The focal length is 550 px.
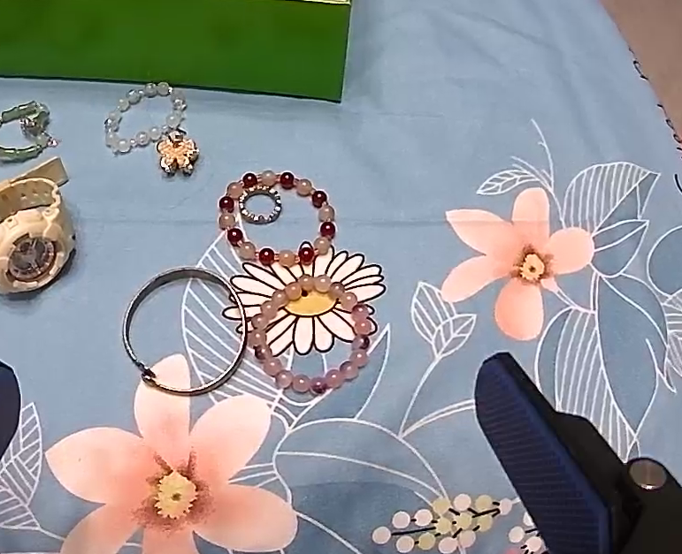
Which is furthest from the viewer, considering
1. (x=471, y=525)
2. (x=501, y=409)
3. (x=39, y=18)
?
(x=39, y=18)

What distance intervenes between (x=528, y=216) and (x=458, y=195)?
0.139 ft

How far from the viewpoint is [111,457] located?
8.52 inches

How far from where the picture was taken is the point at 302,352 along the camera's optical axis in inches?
9.79

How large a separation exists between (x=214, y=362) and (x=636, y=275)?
23.5 cm

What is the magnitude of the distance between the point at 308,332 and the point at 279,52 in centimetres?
15.2

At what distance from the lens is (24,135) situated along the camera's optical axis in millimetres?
284

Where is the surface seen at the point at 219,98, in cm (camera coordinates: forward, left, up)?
(30.8, 7.1, 10.7)

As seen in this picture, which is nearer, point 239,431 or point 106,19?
point 239,431

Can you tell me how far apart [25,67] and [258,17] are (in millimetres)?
170

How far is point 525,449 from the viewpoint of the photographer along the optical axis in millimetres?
96

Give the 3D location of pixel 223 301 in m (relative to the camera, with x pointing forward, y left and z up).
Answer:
(0.256, 0.056, -0.012)

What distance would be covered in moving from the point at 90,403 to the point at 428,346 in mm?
158

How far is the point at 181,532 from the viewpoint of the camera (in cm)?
20.7

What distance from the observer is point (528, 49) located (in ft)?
1.168

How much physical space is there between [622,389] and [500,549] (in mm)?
102

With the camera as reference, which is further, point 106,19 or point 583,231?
point 583,231

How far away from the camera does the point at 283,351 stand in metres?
0.248

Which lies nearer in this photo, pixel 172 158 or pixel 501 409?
pixel 501 409

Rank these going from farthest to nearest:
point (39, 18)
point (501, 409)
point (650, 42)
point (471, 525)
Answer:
point (650, 42) > point (39, 18) > point (471, 525) > point (501, 409)

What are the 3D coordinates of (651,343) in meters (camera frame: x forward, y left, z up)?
(0.266, -0.173, -0.041)

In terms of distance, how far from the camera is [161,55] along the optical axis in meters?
0.284

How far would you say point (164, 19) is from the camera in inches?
10.20
